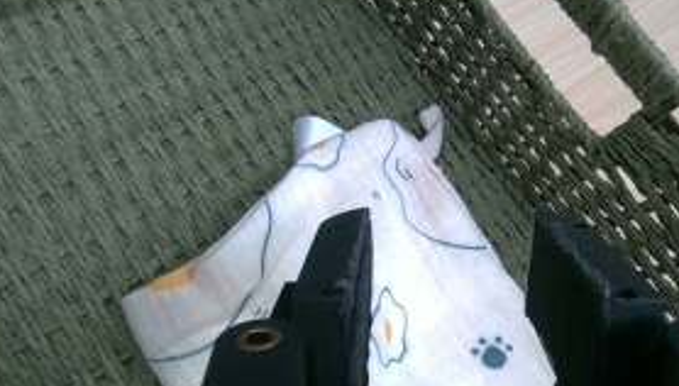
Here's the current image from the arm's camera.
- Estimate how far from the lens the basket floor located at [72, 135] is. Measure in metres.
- 0.245 metres
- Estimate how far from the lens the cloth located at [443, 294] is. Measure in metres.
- 0.224 metres
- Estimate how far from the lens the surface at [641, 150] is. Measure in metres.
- 0.190 metres
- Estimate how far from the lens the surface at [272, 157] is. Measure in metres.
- 0.258 metres
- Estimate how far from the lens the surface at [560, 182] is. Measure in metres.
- 0.237 metres
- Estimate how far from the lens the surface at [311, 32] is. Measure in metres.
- 0.287 metres
